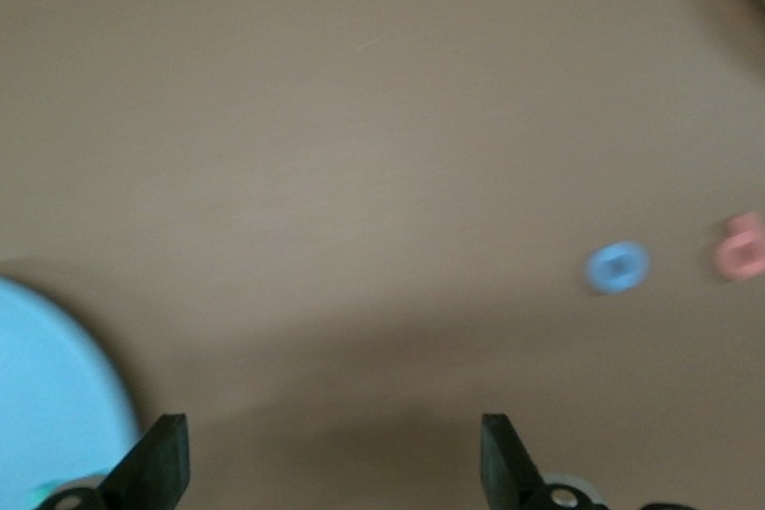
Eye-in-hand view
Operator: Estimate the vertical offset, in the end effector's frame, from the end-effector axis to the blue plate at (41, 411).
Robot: It's 34 millimetres down in the gripper's frame.
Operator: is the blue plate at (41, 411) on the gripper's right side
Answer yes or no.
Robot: no
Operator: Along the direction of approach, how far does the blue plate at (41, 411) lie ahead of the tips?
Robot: Estimated 83 millimetres.
